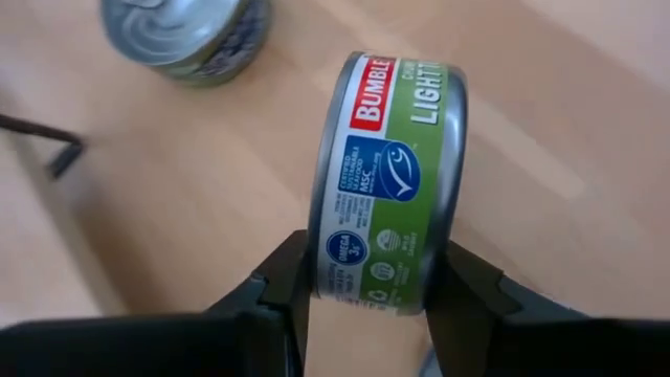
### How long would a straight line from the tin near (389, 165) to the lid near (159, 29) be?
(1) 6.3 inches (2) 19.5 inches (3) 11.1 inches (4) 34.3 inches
1

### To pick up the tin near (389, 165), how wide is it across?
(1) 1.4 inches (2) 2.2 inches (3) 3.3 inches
1

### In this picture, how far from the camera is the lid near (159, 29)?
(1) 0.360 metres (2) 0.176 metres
2

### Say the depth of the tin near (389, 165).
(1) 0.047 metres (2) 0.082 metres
2

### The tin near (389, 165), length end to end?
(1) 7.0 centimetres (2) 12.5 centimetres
1

